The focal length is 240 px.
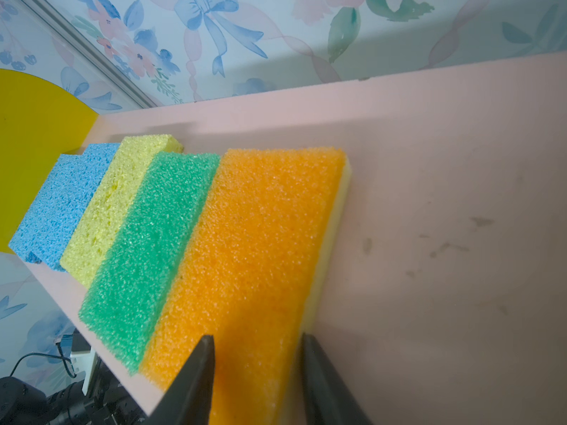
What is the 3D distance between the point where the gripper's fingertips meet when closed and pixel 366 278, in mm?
52

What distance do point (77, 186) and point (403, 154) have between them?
284mm

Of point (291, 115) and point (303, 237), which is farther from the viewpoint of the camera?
point (291, 115)

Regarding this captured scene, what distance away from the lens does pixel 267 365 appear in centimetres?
8.6

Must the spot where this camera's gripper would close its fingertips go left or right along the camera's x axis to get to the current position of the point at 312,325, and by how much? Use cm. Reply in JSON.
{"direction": "right", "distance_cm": 2.3}

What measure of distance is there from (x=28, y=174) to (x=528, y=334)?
42.9 centimetres

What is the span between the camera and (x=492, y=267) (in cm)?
8.7

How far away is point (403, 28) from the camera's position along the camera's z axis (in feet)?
1.234

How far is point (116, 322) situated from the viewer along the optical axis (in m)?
0.120

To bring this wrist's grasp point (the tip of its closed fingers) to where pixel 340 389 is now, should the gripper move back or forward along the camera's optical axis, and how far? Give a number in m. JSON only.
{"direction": "back", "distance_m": 0.022}

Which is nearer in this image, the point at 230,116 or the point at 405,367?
the point at 405,367

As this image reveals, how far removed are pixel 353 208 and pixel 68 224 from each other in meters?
0.247

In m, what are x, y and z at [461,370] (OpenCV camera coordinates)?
(0.055, 0.046, 0.081)

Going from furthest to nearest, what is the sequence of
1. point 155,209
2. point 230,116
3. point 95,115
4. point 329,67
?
point 329,67
point 95,115
point 230,116
point 155,209

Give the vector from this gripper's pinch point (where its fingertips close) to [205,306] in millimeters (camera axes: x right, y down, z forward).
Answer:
(-24, -10, 11)

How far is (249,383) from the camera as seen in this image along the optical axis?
0.280 ft

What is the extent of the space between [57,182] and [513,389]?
0.378 meters

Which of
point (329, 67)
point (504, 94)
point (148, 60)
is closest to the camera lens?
point (504, 94)

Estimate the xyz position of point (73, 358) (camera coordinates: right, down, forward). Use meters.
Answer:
(-0.302, 0.199, 0.312)

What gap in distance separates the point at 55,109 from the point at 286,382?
38.7cm

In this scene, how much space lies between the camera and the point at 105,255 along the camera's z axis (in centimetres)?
14.5

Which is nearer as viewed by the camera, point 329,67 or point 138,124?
point 138,124

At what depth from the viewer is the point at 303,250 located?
9.9 centimetres

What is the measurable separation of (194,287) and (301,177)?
7.1cm

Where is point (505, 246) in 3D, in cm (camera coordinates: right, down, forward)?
(7.3, 1.1, 8.8)

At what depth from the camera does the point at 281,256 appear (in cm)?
10.1

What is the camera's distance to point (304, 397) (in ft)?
0.291
